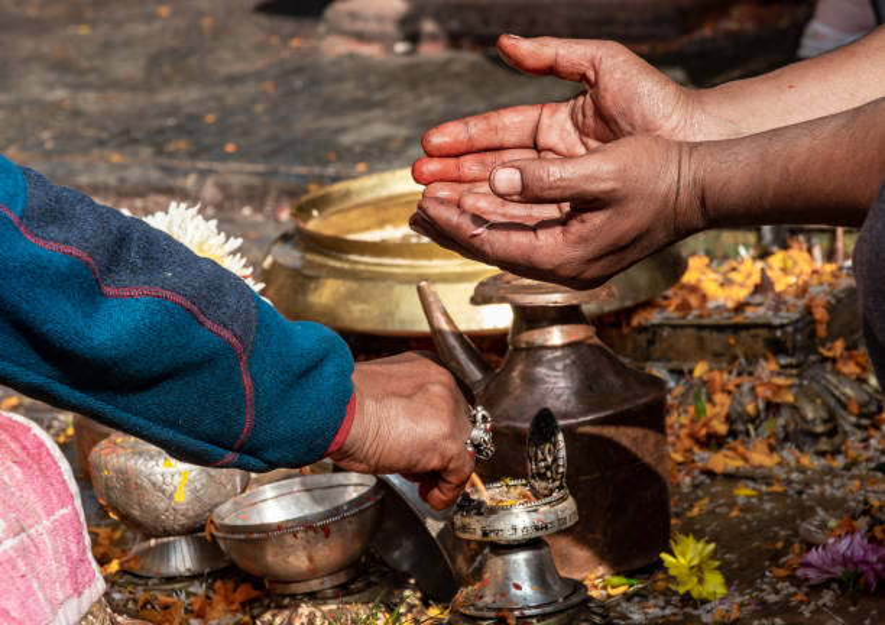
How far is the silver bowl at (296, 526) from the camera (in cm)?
245.1
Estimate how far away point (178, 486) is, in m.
2.60
